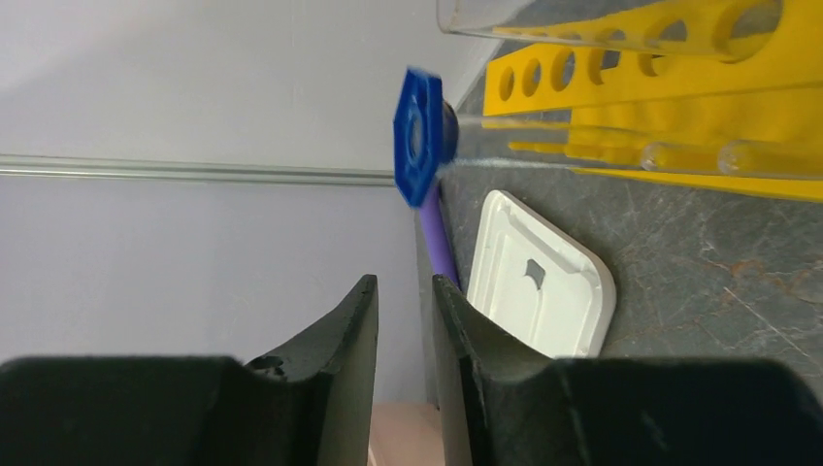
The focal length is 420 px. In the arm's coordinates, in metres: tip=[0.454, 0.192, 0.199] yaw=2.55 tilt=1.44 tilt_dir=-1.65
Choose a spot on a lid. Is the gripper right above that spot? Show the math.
Lid: pixel (541, 283)
Going straight down, the gripper lands at: (787, 285)
Offset right in the image ≈ -0.209 m
Offset up in the image ≈ 0.009 m
Image right, in the arm's axes = (cos(yaw), sin(yaw)) = (cos(2.55), sin(2.55)) = (-0.830, 0.558)
Image up, in the arm's axes = (-sin(yaw), cos(yaw)) = (-0.558, -0.830)
Move = offset right × image right + offset up × image up = -0.209 × (-0.830, 0.558) + 0.009 × (-0.558, -0.830) = (0.168, -0.124) m
Goal = tip + move = (0.454, 0.192) + (0.168, -0.124) = (0.622, 0.068) m
Distance to move = √(0.168² + (-0.124)²) = 0.209 m
Lined up (within 0.02 m)? 0.209 ≥ 0.02, so no
